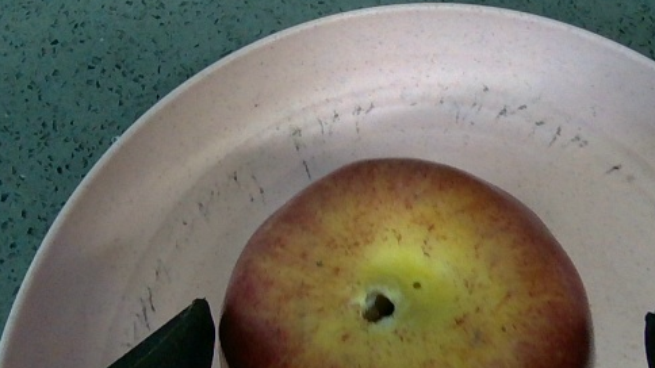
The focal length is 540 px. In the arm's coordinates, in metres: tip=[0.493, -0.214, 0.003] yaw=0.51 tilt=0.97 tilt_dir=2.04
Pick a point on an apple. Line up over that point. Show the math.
Apple: pixel (405, 332)
Where the gripper would land: (424, 323)
Offset right in the picture ≈ -0.005 m
Offset up in the picture ≈ -0.005 m
Picture right, in the arm's axes = (cos(yaw), sin(yaw)) = (cos(0.51), sin(0.51)) = (0.873, 0.488)
Picture up, in the arm's axes = (-sin(yaw), cos(yaw)) = (-0.488, 0.873)
Move = offset right * picture right + offset up * picture up = -0.005 * (0.873, 0.488) + (-0.005) * (-0.488, 0.873) = (-0.002, -0.007) m
New position = tip + move = (0.493, -0.214) + (-0.002, -0.007) = (0.491, -0.221) m
Distance to move = sqrt((-0.002)^2 + (-0.007)^2) = 0.007 m
Lined up before the move (within 0.02 m)? 0.007 < 0.02, so yes
